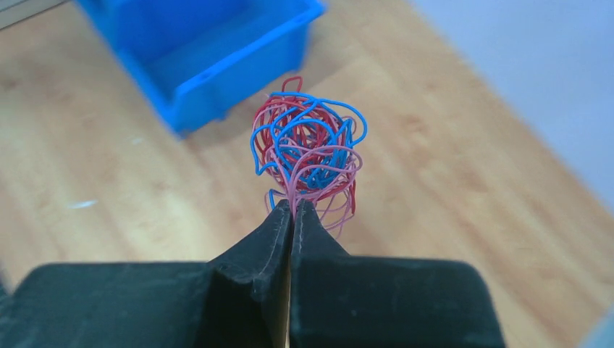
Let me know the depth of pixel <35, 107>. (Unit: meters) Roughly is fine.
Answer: Its depth is about 0.43 meters.
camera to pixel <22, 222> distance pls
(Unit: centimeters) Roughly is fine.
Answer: Approximately 39 centimeters.
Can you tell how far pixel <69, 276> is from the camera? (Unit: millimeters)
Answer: About 33 millimeters from the camera.
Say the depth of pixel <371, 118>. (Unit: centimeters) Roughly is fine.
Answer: Close to 46 centimeters.
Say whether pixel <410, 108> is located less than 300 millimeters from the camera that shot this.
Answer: Nope.
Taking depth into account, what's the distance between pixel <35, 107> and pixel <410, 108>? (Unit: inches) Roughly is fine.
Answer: Close to 21 inches.
